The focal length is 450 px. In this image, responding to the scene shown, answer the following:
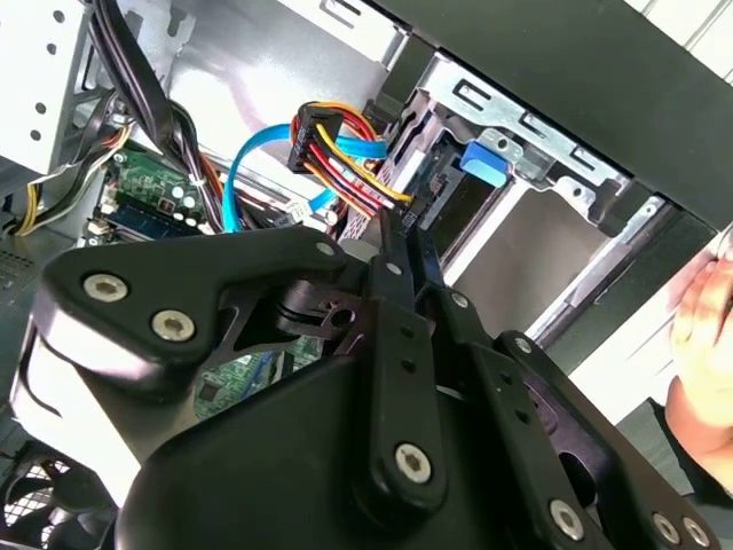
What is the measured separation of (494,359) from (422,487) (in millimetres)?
44

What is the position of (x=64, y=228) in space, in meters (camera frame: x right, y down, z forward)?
(-0.228, -0.033, 0.341)

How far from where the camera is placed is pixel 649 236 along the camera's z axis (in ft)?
0.540

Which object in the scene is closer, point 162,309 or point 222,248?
point 162,309

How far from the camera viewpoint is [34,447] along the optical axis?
0.340 metres

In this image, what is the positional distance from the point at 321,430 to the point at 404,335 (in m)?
0.028

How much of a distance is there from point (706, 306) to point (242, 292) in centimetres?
39.1

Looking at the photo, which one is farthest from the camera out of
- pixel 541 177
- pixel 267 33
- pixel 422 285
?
pixel 267 33

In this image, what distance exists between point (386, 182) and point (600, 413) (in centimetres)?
12.9

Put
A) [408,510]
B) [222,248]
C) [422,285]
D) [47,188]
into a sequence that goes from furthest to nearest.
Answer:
[47,188], [422,285], [222,248], [408,510]

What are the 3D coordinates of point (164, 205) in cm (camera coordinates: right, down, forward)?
(-14.0, -4.6, 31.5)

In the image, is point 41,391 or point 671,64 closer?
point 41,391

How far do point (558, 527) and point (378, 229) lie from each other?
0.101 m

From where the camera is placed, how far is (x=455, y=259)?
0.621ft

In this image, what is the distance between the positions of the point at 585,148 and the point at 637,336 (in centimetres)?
32.3

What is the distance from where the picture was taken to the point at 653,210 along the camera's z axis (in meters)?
0.163

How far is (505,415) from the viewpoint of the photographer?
3.21 inches

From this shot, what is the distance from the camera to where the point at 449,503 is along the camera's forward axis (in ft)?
0.227

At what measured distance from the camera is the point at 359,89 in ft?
0.982

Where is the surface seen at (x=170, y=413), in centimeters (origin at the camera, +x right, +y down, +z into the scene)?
(-3.0, 2.2, 7.0)

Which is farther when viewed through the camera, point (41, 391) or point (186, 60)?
point (186, 60)

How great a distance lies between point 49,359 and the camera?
70mm

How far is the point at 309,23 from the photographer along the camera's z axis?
279mm
